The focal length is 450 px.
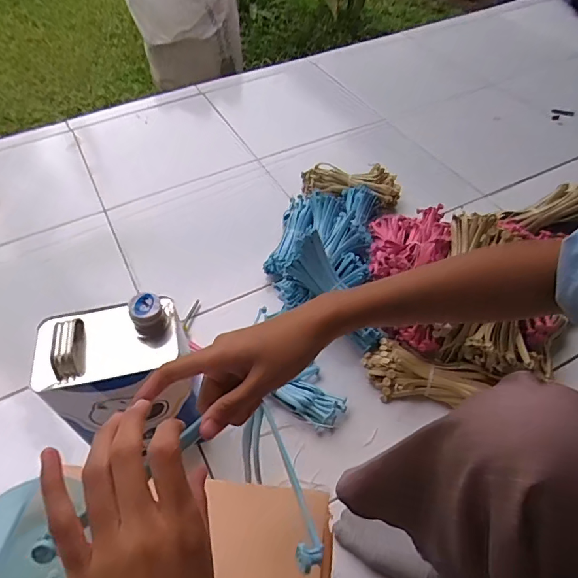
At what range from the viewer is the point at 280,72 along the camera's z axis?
1404 millimetres

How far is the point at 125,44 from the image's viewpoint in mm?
2094

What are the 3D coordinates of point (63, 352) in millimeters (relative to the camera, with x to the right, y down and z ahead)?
(-256, 72, 515)

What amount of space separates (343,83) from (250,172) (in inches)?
24.30

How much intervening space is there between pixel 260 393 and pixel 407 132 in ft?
3.40

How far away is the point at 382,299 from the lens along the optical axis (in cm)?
33.6

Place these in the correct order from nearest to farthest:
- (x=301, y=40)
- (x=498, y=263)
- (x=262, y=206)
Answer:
(x=498, y=263) < (x=262, y=206) < (x=301, y=40)

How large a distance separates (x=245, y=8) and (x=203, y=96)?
979 mm

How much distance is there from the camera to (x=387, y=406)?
71.8cm

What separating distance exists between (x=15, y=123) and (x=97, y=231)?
1.00 meters

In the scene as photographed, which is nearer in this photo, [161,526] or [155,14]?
[161,526]

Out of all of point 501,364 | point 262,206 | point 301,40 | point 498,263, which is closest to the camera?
point 498,263

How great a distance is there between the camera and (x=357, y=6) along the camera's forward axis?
2.19 m

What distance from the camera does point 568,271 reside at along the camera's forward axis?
0.32 metres

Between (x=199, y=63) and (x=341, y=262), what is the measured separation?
1.07 meters

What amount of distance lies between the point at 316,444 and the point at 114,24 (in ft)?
7.62

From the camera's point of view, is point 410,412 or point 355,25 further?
point 355,25

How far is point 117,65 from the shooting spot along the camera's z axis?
1.99 metres

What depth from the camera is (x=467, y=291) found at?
1.120 feet

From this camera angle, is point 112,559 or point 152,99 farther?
point 152,99

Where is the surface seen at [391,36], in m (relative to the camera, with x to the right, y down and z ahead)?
(0.330, -0.809, 1.453)

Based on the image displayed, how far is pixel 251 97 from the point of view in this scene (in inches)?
62.34

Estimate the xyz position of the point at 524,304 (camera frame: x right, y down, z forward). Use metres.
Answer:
(0.179, 0.012, 0.345)
